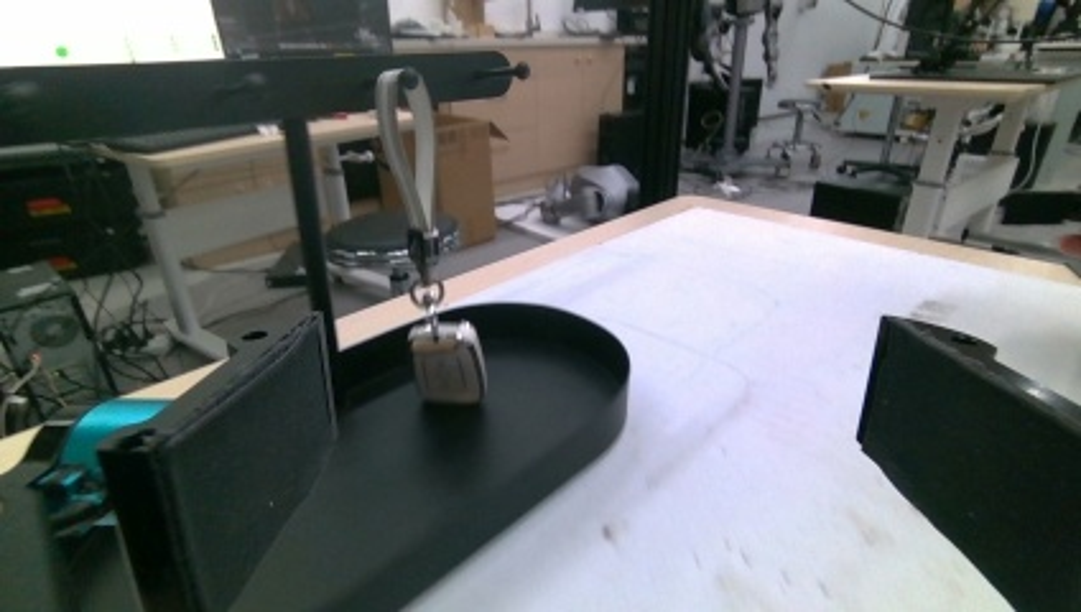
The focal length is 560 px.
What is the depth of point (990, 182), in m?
2.08
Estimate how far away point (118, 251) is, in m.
2.19
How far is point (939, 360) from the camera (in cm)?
7.7
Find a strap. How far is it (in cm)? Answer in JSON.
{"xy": [419, 187], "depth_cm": 27.2}
